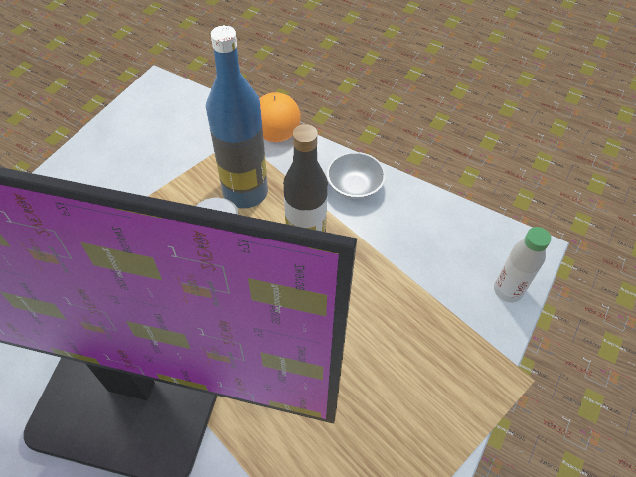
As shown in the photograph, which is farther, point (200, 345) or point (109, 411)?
point (109, 411)

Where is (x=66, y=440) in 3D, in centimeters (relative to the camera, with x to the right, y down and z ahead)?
(-31.1, 25.0, 71.6)

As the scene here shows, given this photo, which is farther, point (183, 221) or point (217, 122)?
point (217, 122)

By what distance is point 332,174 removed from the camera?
956 mm

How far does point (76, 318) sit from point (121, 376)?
0.175m

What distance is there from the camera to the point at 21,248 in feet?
1.438

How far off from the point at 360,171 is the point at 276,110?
170mm

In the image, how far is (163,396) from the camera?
2.460ft

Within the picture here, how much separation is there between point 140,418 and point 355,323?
0.310m

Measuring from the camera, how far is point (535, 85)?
2021 millimetres

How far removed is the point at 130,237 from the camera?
0.383 m

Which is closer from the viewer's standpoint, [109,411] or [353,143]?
[109,411]

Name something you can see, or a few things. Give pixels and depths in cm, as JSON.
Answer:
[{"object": "bottle", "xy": [305, 183], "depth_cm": 75.6}, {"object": "monitor", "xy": [120, 303], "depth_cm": 47.9}, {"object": "bowl", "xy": [356, 175], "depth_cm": 97.2}]

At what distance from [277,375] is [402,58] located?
1.780 metres

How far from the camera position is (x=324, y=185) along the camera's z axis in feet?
2.547

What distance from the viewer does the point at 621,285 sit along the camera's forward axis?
1.577 metres

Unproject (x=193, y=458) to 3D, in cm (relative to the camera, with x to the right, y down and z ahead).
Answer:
(-15.2, 26.8, 70.7)

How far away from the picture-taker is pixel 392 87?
2.008 metres
